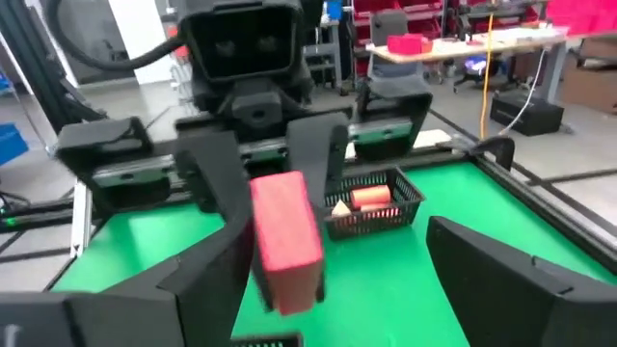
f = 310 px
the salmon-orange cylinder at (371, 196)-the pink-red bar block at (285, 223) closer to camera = the pink-red bar block
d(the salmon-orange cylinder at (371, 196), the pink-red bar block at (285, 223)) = 418 millimetres
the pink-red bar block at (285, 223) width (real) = 19 millimetres
